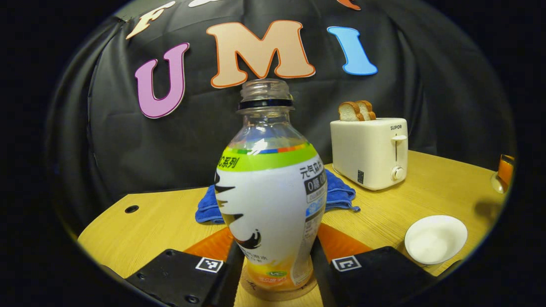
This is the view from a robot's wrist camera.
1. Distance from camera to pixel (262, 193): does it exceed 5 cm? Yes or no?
yes
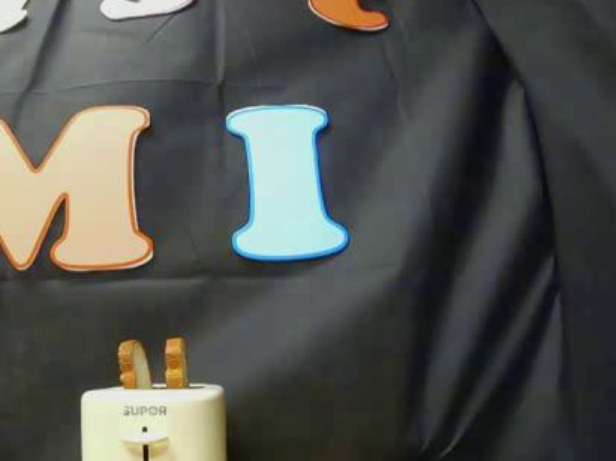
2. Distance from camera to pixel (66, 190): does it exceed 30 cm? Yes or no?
yes
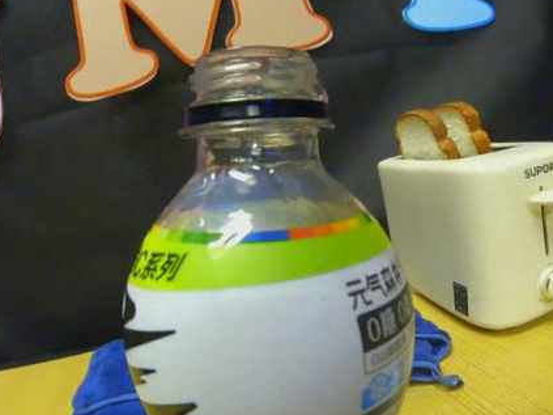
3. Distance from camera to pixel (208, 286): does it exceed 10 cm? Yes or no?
no
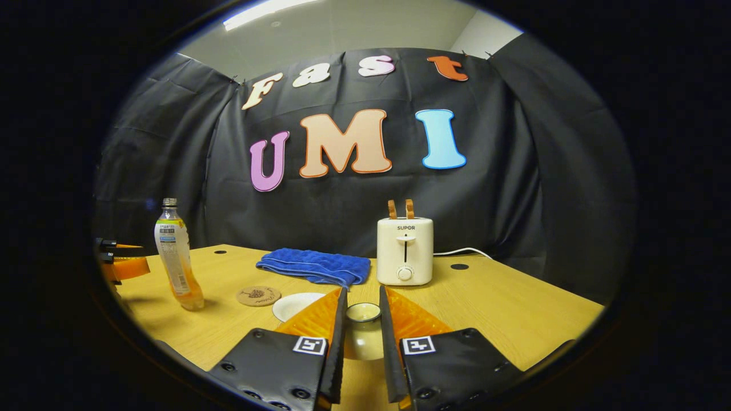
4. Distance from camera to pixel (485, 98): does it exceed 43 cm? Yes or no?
yes
